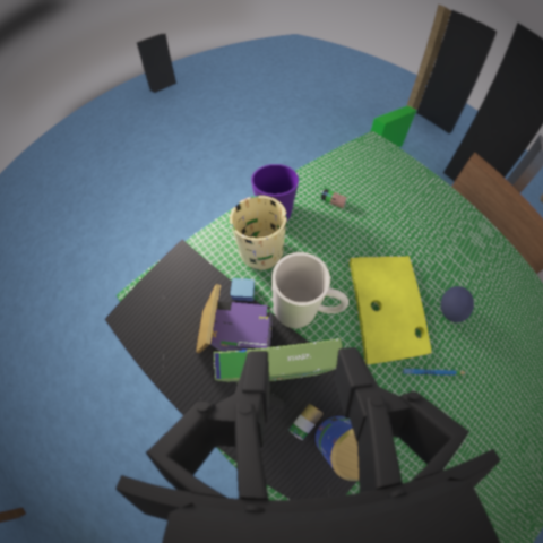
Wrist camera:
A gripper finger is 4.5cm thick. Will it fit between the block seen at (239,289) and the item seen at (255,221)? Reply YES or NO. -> NO
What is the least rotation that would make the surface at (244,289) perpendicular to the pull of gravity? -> About 0 degrees
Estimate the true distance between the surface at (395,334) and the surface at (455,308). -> About 11.8cm
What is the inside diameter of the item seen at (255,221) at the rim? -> About 7.9cm
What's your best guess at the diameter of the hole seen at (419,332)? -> About 2.3cm
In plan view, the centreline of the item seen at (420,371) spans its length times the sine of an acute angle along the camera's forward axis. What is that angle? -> About 11 degrees
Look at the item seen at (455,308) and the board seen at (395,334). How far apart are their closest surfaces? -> About 3.7cm
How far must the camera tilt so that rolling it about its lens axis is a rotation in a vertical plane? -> About 64 degrees
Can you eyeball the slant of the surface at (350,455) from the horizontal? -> About 0 degrees
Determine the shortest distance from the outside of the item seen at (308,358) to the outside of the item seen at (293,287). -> About 5.4cm
